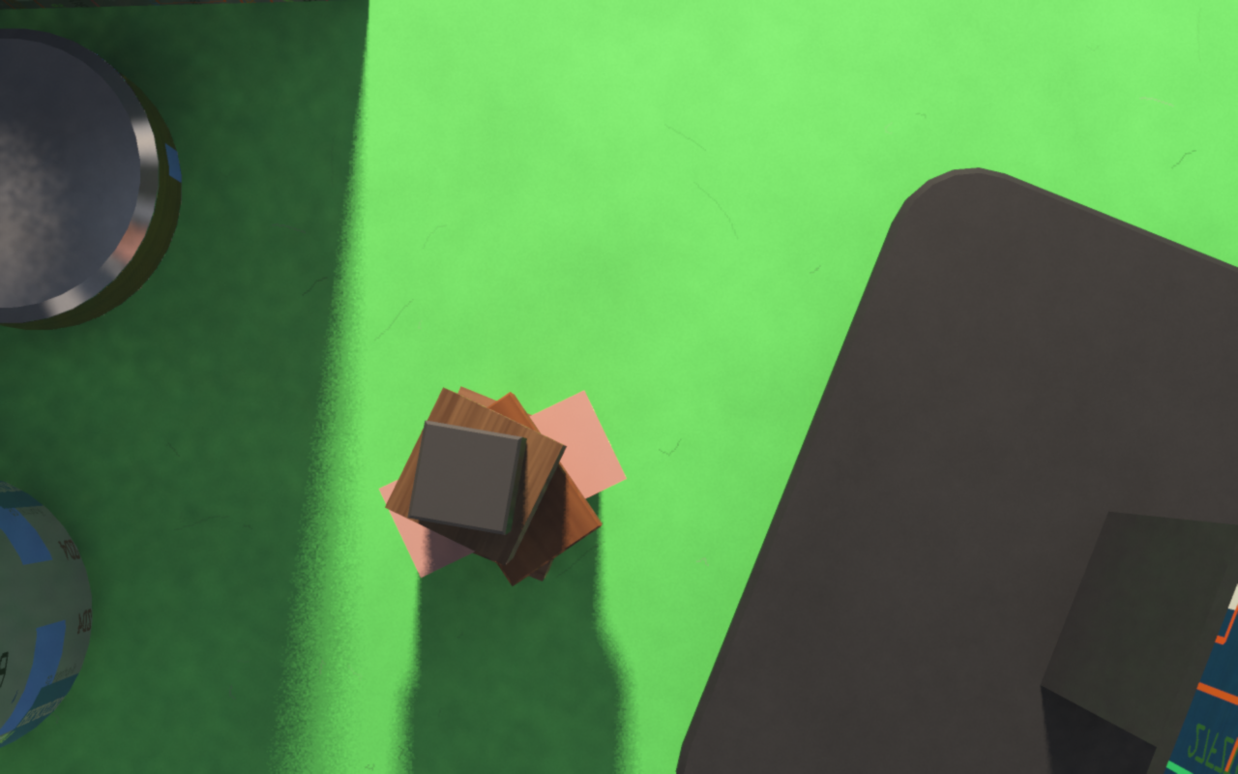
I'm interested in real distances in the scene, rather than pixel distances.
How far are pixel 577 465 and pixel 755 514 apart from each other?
0.09 meters

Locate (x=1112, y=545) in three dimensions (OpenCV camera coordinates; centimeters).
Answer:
(14.1, 4.5, 49.3)

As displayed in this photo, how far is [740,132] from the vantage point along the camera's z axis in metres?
0.53

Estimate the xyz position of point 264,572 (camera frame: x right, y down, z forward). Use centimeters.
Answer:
(-10.7, 5.6, 52.0)

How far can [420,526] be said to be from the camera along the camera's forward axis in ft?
1.46

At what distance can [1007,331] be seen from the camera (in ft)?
1.68

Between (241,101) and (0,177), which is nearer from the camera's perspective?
(0,177)

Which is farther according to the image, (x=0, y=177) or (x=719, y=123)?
(x=719, y=123)

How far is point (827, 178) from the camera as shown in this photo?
1.723ft

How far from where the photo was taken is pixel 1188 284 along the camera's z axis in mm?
514

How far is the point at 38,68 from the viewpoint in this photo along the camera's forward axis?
0.49 meters

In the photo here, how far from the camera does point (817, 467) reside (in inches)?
20.14

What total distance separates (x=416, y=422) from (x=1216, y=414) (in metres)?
0.24

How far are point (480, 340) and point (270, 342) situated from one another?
0.209ft

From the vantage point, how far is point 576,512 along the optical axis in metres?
0.43

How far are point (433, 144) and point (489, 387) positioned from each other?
0.249ft

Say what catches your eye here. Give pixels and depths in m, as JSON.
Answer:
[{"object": "block", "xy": [467, 478], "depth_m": 0.376}]
